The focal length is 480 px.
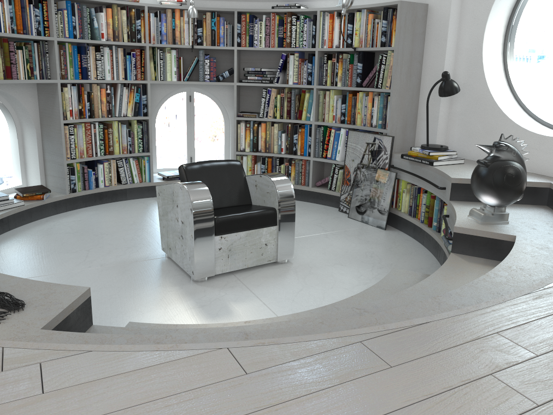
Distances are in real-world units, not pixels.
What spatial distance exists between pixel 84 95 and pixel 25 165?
3.09 ft

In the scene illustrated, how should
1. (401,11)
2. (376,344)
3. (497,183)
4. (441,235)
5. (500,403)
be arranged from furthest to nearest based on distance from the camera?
(401,11)
(441,235)
(497,183)
(376,344)
(500,403)

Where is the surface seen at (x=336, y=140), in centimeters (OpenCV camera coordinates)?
(63, -71, 509)

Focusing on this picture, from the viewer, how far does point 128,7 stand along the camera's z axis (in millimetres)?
4862

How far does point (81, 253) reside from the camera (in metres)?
3.77

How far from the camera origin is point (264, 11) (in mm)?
5077

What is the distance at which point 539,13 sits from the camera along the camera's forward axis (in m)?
29.3

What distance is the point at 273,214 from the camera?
3537mm

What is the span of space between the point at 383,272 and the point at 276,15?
304cm

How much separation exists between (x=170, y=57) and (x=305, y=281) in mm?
3105

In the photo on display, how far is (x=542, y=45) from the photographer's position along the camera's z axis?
97.3 ft

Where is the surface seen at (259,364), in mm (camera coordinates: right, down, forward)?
(-42, 397, 1235)

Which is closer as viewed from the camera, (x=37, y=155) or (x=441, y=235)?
(x=441, y=235)

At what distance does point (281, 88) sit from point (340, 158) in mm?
1141

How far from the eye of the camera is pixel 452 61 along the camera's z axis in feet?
14.2

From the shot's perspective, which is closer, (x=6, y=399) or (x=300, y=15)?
(x=6, y=399)

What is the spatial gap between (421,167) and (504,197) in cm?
125

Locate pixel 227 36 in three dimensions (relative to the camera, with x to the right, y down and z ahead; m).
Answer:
(-0.53, -1.85, 5.19)

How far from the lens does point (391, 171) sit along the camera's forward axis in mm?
4492

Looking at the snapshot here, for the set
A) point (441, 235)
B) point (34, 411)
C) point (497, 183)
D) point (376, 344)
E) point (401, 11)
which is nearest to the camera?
point (34, 411)

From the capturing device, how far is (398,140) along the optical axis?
4.62 meters

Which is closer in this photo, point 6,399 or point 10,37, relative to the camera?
point 6,399

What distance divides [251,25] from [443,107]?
2208 mm
